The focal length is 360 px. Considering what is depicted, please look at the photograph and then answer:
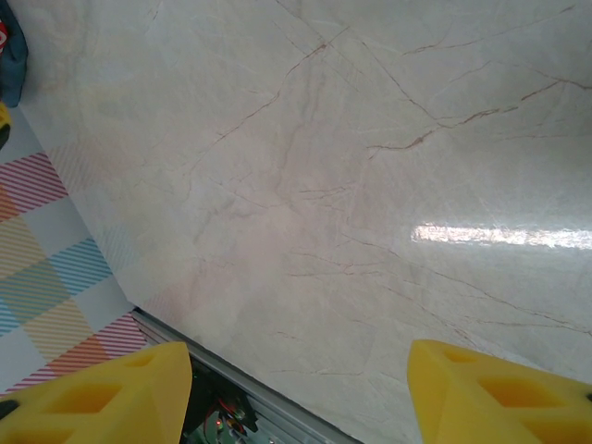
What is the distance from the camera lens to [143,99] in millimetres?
271

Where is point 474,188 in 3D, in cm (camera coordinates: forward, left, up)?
(13.0, -6.6, 1.3)

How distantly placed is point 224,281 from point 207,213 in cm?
7.3

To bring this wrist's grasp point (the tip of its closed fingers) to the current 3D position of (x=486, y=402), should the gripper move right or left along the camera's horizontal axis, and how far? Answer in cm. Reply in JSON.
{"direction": "right", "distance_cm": 3.1}

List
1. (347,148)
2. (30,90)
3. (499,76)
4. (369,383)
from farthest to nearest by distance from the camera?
(30,90) > (369,383) > (347,148) > (499,76)

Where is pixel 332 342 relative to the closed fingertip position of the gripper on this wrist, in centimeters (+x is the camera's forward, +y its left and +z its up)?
(15.4, -2.6, -4.6)

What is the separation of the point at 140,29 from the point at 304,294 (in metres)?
0.202

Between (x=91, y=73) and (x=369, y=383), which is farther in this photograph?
(x=91, y=73)

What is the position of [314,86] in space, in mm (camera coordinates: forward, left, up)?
(158, -10, 60)

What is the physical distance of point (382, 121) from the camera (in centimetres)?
14.3

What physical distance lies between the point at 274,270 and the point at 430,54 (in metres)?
0.173

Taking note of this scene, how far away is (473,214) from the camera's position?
0.135 m

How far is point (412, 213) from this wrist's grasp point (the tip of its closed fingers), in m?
0.087

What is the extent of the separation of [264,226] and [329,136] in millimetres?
91

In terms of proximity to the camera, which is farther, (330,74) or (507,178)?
(330,74)

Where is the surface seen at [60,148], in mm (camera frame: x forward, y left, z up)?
(512, 329, 106)

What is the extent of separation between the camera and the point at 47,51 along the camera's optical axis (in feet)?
1.197

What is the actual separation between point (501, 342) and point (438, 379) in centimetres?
9.9

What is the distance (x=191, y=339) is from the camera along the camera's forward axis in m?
0.498

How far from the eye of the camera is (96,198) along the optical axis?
500mm

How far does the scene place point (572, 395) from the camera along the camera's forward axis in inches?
2.45

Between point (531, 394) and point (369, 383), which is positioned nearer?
point (531, 394)

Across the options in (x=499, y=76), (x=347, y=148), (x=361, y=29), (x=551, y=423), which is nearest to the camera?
(x=551, y=423)

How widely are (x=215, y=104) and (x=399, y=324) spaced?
0.161 meters

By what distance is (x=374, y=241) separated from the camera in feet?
0.578

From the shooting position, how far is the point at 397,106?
0.136 m

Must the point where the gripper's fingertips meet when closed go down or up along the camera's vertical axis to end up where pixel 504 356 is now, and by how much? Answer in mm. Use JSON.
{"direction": "down", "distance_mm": 22}
